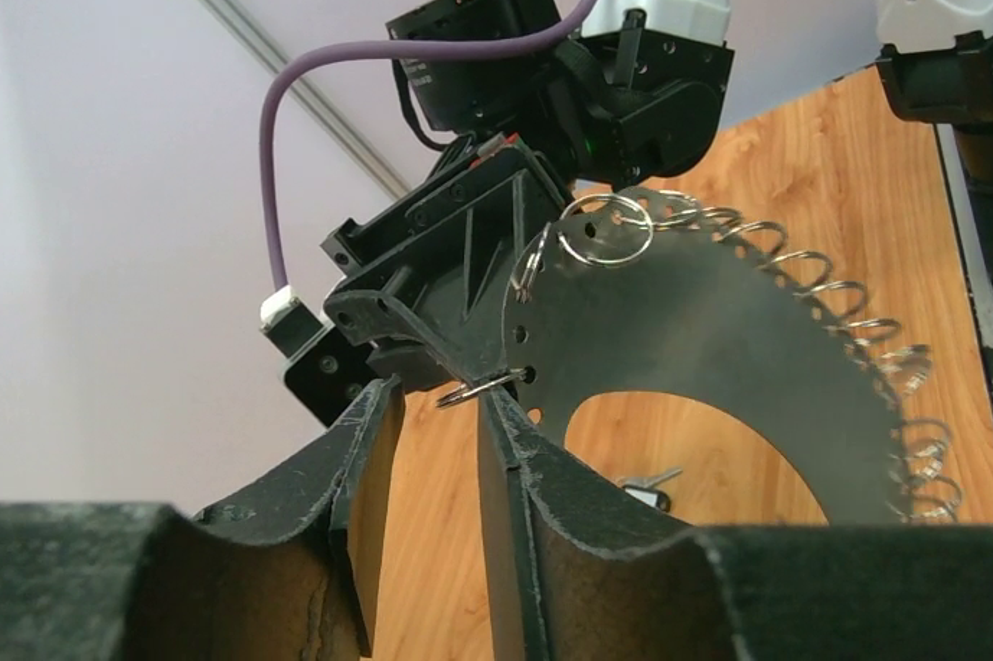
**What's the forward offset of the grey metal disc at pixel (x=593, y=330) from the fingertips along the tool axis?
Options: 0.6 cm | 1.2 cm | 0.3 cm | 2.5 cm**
2.5 cm

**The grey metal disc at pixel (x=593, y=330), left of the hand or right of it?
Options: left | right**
right

